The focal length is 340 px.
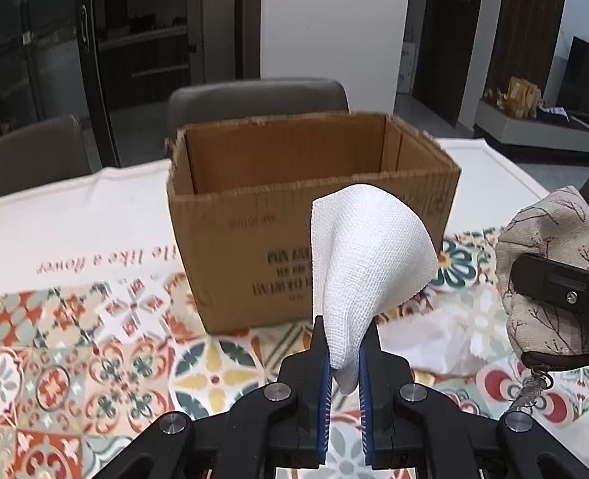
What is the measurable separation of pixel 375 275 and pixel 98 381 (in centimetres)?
29.9

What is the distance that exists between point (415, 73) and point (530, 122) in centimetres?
165.3

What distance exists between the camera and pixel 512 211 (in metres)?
0.468

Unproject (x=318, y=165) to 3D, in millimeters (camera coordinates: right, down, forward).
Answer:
(27, -84, 385)

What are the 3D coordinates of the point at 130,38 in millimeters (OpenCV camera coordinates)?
(-1597, -1829, 2518)

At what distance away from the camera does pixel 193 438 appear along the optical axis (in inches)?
2.62

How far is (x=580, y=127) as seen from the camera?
78.35 inches

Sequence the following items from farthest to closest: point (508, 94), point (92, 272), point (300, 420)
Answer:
point (508, 94) → point (92, 272) → point (300, 420)

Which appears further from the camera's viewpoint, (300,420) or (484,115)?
(484,115)

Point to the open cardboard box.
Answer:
[302,218]

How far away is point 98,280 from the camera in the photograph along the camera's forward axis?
14.71 inches

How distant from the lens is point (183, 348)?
307 mm

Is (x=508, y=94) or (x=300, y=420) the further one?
(x=508, y=94)

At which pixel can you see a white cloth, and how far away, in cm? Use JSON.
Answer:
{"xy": [364, 263], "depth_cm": 11.7}

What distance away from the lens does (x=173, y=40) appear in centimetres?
264.1

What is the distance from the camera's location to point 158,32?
2534 mm

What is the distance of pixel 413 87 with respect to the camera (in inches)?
129.38

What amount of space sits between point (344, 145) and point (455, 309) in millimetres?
220

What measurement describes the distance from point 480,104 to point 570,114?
0.953 m
